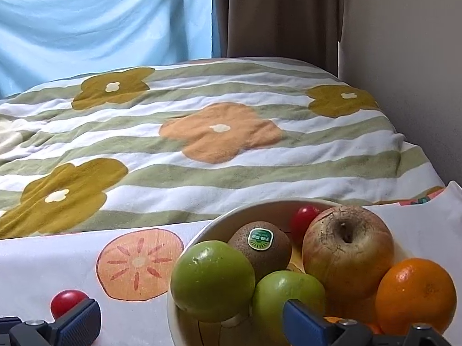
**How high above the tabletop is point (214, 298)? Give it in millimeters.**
52 millimeters

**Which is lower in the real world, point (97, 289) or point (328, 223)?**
point (97, 289)

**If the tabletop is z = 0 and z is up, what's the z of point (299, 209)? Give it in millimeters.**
34 millimeters

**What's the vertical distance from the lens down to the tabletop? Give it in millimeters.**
231 millimeters

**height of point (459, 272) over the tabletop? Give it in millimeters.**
0 millimeters

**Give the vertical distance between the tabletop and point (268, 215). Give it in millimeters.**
27 millimeters

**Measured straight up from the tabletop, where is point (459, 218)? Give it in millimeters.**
16 millimeters

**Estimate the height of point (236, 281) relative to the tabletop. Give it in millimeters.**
57 millimeters

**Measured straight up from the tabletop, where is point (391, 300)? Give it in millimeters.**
60 millimeters

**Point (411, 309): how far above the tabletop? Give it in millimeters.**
65 millimeters

